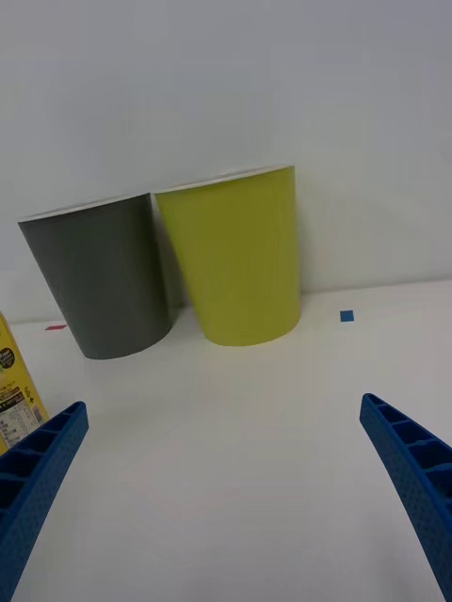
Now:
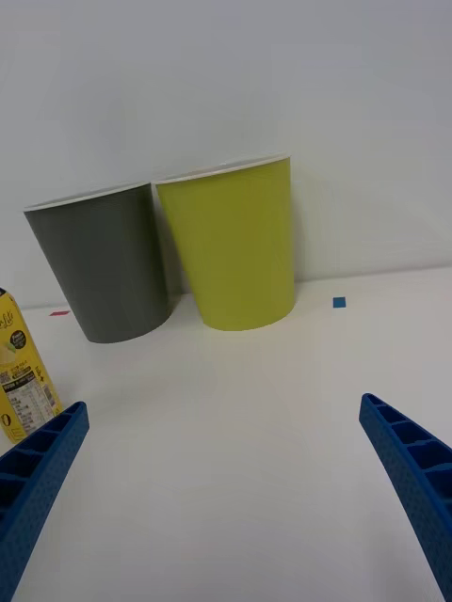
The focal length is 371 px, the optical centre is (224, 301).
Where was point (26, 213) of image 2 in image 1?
[21, 224]
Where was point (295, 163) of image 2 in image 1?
[299, 172]
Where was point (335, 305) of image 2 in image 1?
[343, 318]
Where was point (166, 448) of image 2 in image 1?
[164, 476]
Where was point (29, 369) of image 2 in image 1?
[18, 389]
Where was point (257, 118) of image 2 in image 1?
[259, 126]
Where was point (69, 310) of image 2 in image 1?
[65, 325]
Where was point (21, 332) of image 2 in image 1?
[9, 350]
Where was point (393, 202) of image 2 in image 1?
[400, 211]
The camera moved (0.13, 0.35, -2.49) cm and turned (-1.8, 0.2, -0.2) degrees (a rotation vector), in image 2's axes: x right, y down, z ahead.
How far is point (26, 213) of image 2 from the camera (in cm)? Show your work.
Same point in image 1: (21, 224)
Lens distortion: small
Without the rotation = (21, 224) rotated by (1.8, -0.2, 0.2) degrees = (18, 211)
Parallax in x = 18 - 26 = -8 px, too small to triangulate
Depth ≈ 52.4 cm
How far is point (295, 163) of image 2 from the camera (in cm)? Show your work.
Same point in image 1: (299, 172)
Lens distortion: small
Without the rotation = (299, 172) rotated by (1.8, -0.2, 0.2) degrees = (299, 159)
Parallax in x = 299 - 295 = 4 px, too small to triangulate
Depth ≈ 61.0 cm
